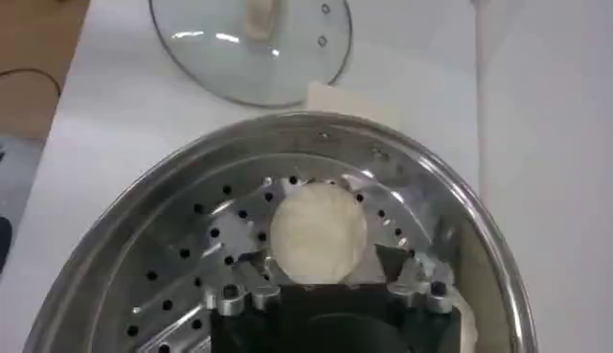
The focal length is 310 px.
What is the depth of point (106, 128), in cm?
35.3
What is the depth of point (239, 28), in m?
0.430
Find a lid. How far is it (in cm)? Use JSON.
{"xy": [251, 46], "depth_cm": 43.0}
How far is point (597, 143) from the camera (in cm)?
37.2
